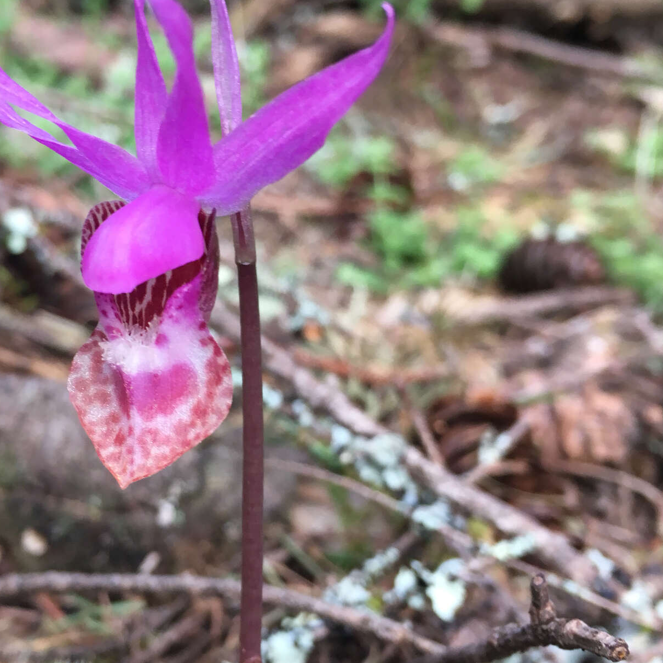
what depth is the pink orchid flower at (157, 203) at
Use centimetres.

8.8 cm

